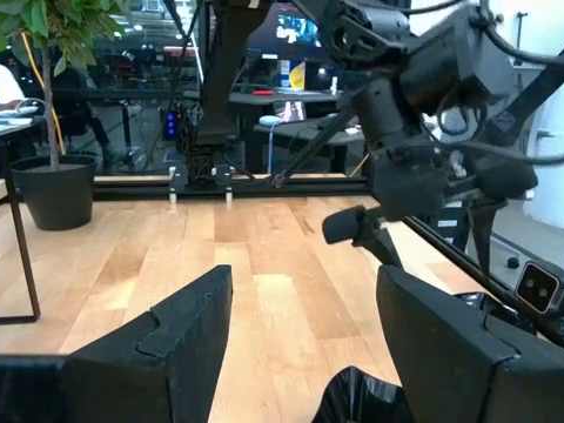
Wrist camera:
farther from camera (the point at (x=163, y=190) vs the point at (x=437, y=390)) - the point at (x=163, y=190)
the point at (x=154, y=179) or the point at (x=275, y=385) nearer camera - the point at (x=275, y=385)
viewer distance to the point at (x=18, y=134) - 1.94 m
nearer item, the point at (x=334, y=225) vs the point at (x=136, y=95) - the point at (x=334, y=225)
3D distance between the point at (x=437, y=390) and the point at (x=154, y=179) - 0.79 m
